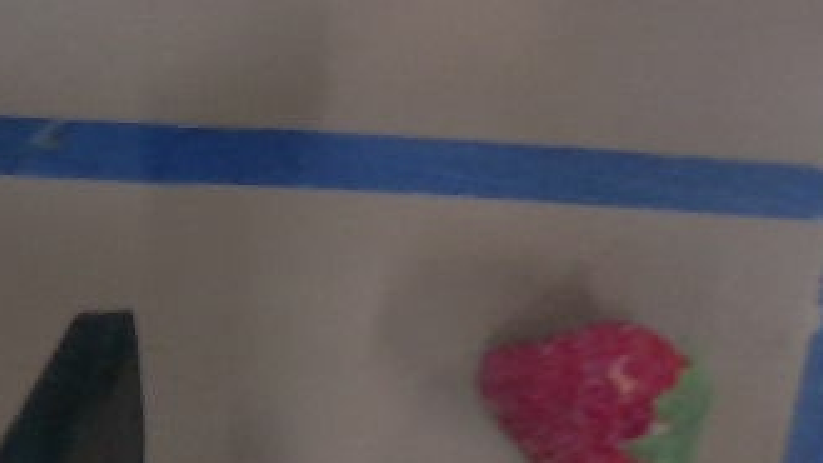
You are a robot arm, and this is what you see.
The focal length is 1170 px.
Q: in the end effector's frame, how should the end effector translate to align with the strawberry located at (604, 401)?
2.0 cm right; 1.6 cm down
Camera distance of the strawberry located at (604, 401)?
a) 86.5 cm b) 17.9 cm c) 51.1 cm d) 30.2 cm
b
